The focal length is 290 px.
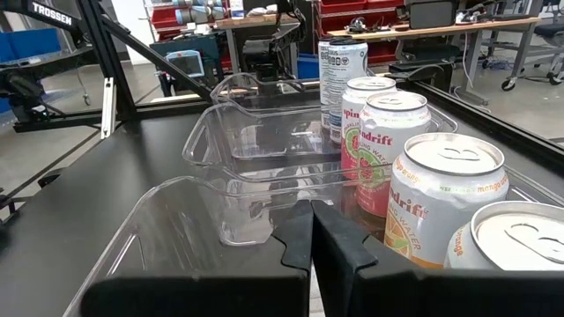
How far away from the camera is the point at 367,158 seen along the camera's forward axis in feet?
0.93

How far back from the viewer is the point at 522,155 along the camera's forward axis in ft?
1.32

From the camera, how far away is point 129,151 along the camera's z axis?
55.6 centimetres

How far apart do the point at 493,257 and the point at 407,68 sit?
0.76 metres

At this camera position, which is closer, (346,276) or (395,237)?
(346,276)

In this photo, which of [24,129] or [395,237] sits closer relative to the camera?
[395,237]

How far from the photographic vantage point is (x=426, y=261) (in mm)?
182

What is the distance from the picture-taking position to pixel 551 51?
3276 millimetres

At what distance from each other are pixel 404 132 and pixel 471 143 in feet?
0.23

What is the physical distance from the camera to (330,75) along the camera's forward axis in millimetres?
417

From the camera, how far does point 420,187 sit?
16.8cm

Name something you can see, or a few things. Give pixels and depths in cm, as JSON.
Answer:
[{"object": "soda cans", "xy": [445, 198], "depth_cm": 16.2}]

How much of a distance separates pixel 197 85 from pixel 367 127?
545 mm

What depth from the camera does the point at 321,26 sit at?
299.2 centimetres

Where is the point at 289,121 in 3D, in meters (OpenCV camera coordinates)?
(0.010, -0.059, 0.449)

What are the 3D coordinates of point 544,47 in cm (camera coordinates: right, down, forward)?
(304.9, -131.6, 330.4)

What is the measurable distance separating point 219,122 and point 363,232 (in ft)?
1.10

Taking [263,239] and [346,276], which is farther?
[263,239]
